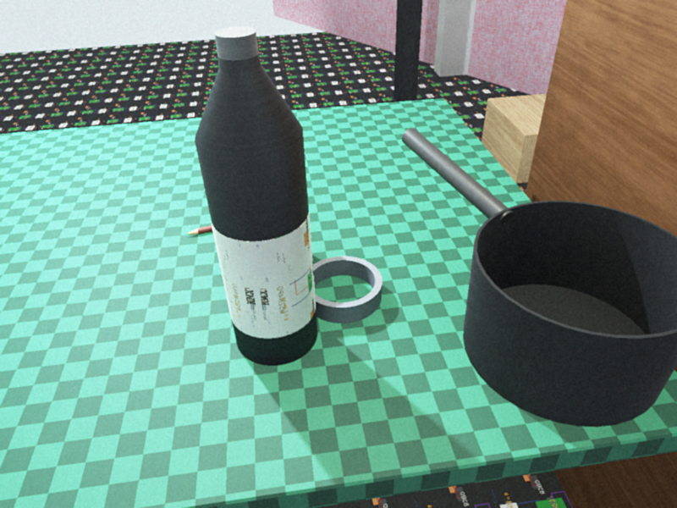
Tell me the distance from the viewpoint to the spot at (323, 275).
63.5 cm.

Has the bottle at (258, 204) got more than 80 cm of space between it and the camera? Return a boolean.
False

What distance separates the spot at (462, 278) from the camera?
It's roughly 63.4 cm from the lens.

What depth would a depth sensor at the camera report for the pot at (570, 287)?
Close to 60.6 cm.

